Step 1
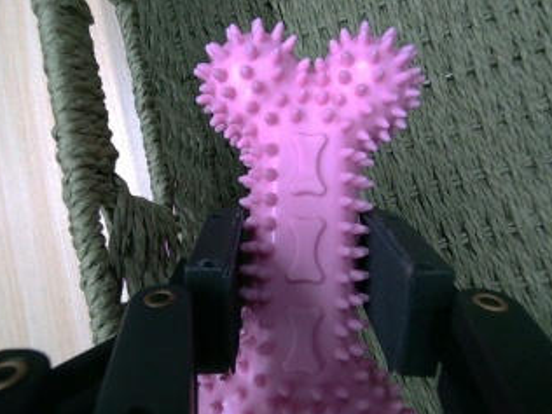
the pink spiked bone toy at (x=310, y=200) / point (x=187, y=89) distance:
14.7 centimetres
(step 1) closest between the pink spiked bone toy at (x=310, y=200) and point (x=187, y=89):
the pink spiked bone toy at (x=310, y=200)
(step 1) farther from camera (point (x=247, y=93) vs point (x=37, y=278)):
point (x=37, y=278)
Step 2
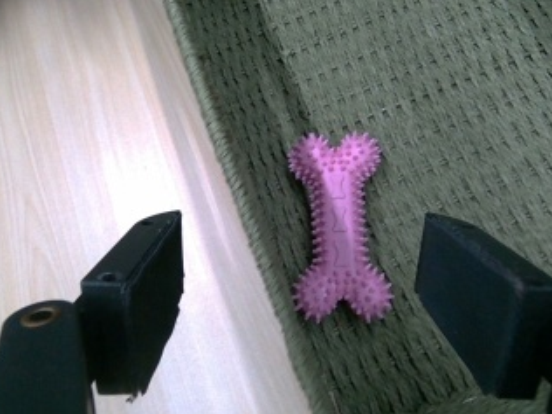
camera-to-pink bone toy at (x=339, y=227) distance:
23.0 centimetres
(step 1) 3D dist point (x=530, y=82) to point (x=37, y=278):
28.6 centimetres
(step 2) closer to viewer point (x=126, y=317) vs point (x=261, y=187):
point (x=126, y=317)
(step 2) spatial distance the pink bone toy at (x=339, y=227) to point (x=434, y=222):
13.5 centimetres
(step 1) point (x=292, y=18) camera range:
20.4 centimetres
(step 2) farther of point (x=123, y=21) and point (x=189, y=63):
point (x=123, y=21)
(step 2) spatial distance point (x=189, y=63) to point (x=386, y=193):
15.8 centimetres
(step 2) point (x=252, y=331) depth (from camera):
25.5 centimetres
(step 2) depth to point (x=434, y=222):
9.5 centimetres
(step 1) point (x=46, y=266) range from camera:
22.3 centimetres
